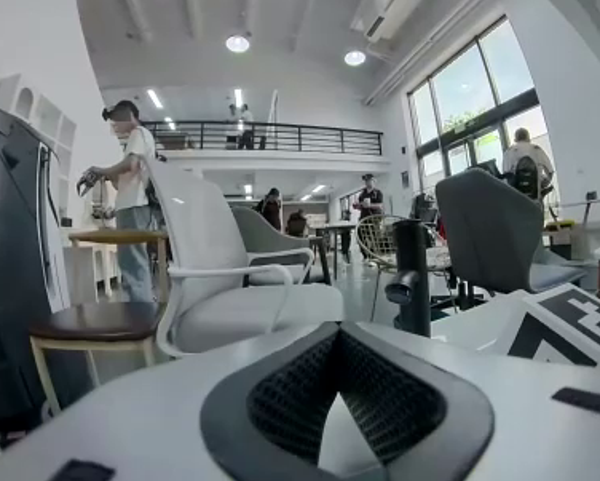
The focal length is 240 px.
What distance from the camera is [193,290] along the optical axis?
2.090 ft

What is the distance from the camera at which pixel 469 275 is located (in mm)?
794

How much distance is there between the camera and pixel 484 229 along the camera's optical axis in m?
0.65

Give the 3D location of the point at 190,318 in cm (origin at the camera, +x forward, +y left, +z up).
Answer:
(60.8, 28.4, -20.6)

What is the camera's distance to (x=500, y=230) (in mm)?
586

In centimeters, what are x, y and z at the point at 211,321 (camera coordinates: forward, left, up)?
(59.1, 22.1, -20.5)

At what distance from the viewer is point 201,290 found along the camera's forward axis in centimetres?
68.1

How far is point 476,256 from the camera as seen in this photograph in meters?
0.72

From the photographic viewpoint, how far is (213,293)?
2.445ft

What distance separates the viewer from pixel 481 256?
0.70 metres

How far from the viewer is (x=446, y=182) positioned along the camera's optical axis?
2.450 feet
